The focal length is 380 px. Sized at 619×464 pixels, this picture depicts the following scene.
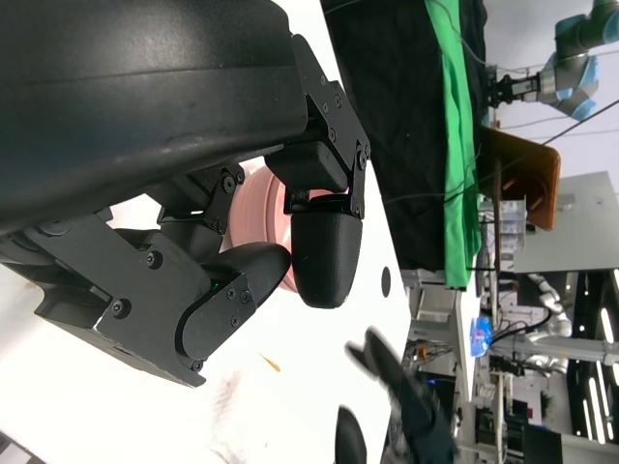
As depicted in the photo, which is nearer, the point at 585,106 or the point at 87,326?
the point at 87,326

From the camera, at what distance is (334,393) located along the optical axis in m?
0.54

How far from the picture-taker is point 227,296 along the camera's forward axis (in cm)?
10.9

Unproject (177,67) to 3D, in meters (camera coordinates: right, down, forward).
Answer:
(-0.025, -0.031, 0.071)

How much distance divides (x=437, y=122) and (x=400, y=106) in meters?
0.09

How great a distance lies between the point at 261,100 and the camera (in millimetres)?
88

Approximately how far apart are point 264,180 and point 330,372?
1.079 feet

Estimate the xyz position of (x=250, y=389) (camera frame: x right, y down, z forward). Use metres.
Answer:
(-0.061, 0.151, 0.367)

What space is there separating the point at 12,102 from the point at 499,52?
6.533 ft

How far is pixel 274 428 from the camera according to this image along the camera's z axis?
40.0 cm

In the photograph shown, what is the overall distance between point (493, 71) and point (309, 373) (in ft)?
4.15

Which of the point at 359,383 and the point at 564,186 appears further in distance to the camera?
the point at 564,186

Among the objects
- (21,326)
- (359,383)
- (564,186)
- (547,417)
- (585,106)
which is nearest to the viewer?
(21,326)

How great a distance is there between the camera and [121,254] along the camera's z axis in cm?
8.1

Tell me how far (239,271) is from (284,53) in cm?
6.3

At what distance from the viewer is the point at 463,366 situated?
4.855ft

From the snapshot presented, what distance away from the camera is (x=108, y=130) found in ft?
0.20

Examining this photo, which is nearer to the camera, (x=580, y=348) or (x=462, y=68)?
(x=462, y=68)

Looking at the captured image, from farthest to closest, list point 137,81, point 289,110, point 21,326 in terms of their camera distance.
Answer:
point 21,326 > point 289,110 > point 137,81

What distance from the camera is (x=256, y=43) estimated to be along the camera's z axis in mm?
88

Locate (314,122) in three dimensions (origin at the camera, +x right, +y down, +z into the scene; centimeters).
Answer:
(0.0, -3.6, 12.7)

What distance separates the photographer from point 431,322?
156.0 cm

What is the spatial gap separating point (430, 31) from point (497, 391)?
2.48 metres
